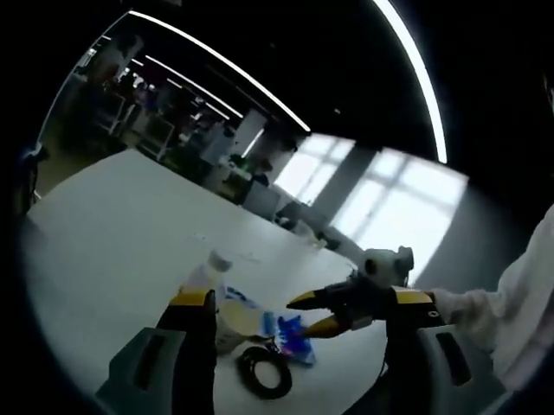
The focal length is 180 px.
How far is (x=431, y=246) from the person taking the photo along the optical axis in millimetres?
1896

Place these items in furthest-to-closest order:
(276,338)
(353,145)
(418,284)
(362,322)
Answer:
(353,145) > (418,284) > (276,338) > (362,322)

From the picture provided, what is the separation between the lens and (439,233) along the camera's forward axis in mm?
1874

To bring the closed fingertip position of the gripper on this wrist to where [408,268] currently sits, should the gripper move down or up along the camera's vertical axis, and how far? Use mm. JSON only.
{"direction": "down", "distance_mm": 33}

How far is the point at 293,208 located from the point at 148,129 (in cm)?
264.6

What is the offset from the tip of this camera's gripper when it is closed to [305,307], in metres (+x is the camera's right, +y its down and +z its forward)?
(0.018, 0.096, 0.136)

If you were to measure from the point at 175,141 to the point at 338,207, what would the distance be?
2973mm

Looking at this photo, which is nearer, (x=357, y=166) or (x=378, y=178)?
(x=378, y=178)

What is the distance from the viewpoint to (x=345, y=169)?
343.4 cm

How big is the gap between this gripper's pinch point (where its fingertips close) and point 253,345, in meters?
0.276

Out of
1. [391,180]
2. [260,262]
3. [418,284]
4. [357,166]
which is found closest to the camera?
[260,262]

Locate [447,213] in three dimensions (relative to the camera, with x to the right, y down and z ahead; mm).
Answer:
(2062, 8, 1864)

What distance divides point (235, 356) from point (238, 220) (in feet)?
2.493

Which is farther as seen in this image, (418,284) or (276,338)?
(418,284)

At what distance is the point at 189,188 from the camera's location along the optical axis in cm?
81.9

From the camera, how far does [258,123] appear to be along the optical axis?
5134 millimetres

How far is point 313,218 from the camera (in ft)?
9.527

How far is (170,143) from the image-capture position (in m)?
2.112

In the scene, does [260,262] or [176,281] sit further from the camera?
[260,262]

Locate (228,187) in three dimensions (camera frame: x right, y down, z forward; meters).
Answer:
(-1.344, -0.521, 3.455)

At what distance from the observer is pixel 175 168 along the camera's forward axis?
2402 millimetres

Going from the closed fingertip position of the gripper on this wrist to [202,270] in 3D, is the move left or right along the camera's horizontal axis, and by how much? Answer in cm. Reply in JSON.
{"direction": "left", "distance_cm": 11.7}

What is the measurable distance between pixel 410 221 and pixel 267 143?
15.005ft

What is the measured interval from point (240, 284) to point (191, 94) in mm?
3368

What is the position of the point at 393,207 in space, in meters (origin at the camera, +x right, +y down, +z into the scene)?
(1.469, -0.082, 2.498)

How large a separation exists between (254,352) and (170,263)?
0.264 meters

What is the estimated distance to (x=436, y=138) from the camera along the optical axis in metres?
1.657
